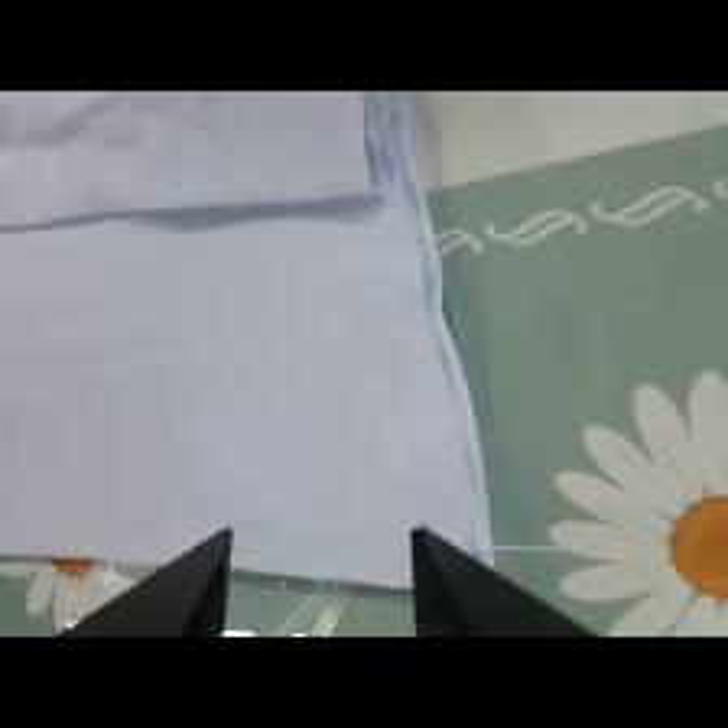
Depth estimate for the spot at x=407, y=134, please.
10.5 in
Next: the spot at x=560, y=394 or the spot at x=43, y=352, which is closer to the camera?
the spot at x=560, y=394
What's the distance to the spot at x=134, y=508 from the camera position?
14.5 in
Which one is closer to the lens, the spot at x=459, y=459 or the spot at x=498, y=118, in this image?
the spot at x=498, y=118
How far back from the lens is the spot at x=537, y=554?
11.3 in
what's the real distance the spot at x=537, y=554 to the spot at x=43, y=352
9.8 in
